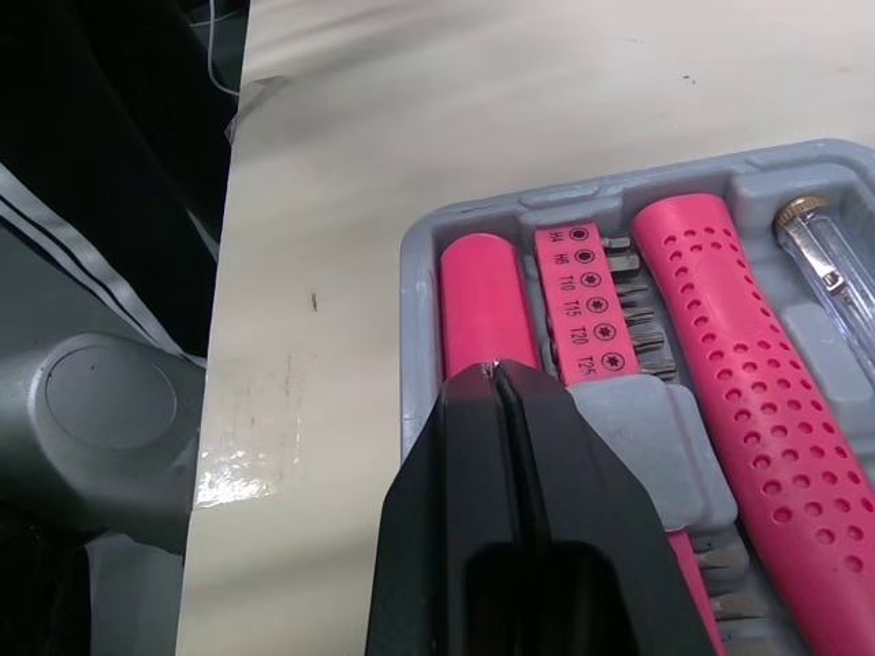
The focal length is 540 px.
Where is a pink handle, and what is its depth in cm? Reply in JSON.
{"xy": [487, 321], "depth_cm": 12.0}
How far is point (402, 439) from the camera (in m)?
0.106
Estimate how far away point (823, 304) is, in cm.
11.7
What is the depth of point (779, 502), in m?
0.092
